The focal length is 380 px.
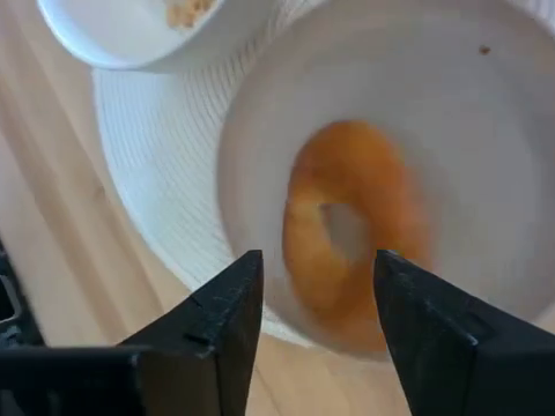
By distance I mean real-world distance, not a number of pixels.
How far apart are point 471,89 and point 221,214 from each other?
156 mm

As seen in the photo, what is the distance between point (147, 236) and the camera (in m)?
0.274

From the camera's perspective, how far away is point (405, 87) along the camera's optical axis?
0.621ft

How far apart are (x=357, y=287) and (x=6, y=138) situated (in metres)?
0.340

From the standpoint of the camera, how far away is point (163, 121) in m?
0.262

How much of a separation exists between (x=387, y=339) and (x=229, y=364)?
5.1 centimetres

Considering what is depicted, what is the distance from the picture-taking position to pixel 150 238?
0.893 feet

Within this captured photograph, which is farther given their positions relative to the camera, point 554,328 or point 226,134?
point 226,134

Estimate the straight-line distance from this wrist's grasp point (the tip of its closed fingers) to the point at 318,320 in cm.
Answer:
10.2

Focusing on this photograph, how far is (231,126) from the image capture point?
0.229 metres

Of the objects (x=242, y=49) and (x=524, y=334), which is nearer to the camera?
(x=524, y=334)

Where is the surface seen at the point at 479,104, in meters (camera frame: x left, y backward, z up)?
(-0.096, -0.175, 0.049)

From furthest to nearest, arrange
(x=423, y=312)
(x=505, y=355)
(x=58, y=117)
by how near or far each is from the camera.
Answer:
(x=58, y=117) → (x=423, y=312) → (x=505, y=355)

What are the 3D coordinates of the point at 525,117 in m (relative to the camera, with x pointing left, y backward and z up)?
(-0.112, -0.165, 0.041)

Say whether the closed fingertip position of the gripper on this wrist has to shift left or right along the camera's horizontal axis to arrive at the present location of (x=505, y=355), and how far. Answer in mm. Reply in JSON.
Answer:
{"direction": "right", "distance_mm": 19}

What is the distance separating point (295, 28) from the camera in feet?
0.655

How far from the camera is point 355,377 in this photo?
21.3 centimetres

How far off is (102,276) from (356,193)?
218mm

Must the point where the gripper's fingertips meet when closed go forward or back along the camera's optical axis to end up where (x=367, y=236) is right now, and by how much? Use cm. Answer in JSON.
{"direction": "forward", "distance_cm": 8.1}

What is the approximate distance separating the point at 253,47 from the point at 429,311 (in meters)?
0.187

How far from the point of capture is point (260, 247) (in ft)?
0.748

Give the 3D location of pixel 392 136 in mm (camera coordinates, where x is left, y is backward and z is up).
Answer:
(-60, -194, 37)

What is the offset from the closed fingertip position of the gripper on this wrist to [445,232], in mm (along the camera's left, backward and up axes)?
(-69, -75, 6)

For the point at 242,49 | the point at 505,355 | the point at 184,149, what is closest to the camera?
the point at 505,355

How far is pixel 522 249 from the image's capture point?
164 millimetres

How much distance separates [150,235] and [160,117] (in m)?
0.083

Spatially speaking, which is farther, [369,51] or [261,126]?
[261,126]
